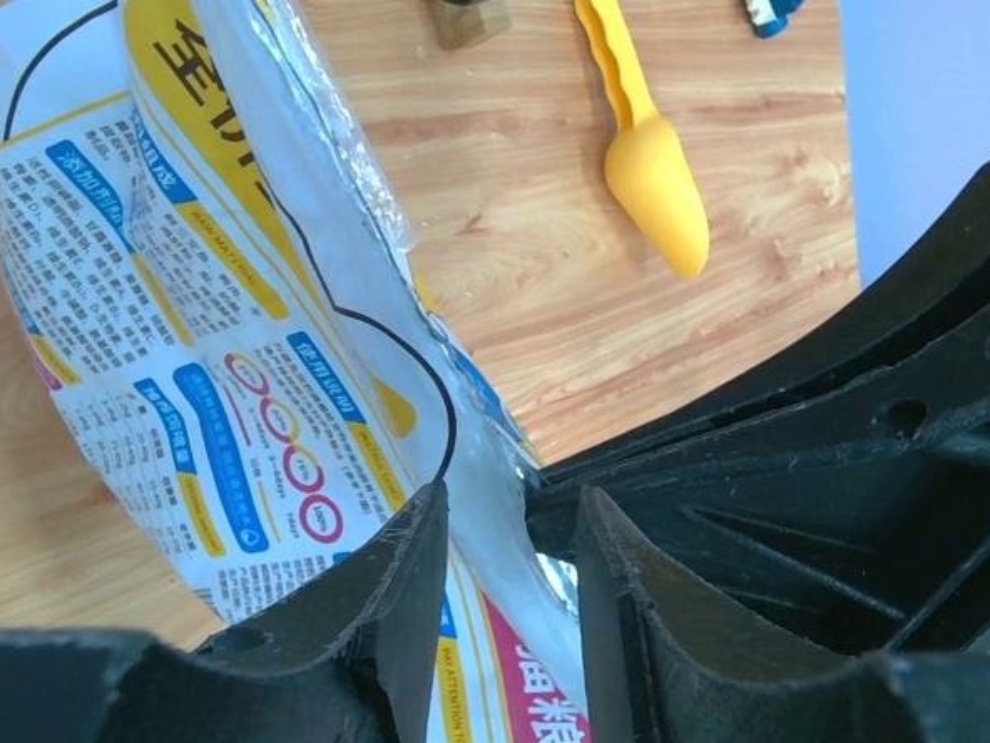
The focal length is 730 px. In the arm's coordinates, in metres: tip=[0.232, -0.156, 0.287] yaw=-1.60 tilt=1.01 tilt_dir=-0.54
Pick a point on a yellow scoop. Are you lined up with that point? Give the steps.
Yellow scoop: at (644, 163)
Where the gripper would land, going straight down: (179, 413)
Error right in the image ≈ 0.296 m
Error up in the image ≈ 0.169 m
Image right, in the arm's axes = (cos(yaw), sin(yaw)) = (cos(-1.60), sin(-1.60)) = (-0.029, -1.000)
Image up, in the arm's axes = (-sin(yaw), cos(yaw)) = (1.000, -0.029)
Move = error right × image right + error up × image up = 0.296 × (-0.029, -1.000) + 0.169 × (1.000, -0.029) = (0.160, -0.301) m
Target = tip + move = (0.232, -0.156) + (0.160, -0.301) = (0.392, -0.457) m
Length of the move = √(0.160² + (-0.301)²) = 0.341 m
Lined up (within 0.02 m)? 0.341 ≥ 0.02, so no
